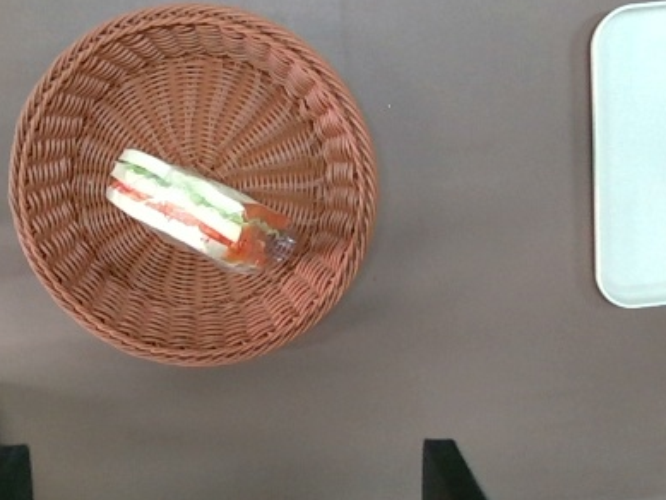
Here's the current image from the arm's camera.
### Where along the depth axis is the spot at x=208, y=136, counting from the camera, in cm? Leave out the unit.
55.4

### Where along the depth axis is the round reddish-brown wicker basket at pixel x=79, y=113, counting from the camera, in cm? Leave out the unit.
53.3

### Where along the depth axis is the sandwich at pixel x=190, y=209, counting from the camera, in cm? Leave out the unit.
48.2

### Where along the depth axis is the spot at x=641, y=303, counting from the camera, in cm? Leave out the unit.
62.6

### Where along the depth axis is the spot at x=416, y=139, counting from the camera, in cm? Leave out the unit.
58.4

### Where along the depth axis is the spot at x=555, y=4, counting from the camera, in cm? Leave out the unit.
56.6

